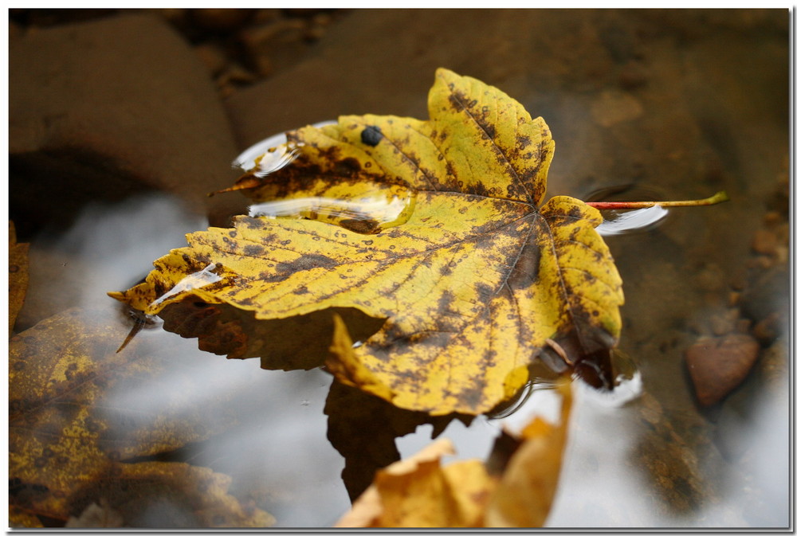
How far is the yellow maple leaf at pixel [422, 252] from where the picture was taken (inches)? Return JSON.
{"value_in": 6.0}

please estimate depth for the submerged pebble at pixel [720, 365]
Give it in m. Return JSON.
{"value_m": 0.164}

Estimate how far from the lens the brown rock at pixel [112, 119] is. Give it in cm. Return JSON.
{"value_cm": 20.1}

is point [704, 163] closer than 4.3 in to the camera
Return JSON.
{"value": false}

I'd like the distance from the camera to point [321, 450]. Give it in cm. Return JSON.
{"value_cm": 14.5}

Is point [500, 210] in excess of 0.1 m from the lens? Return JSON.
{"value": true}

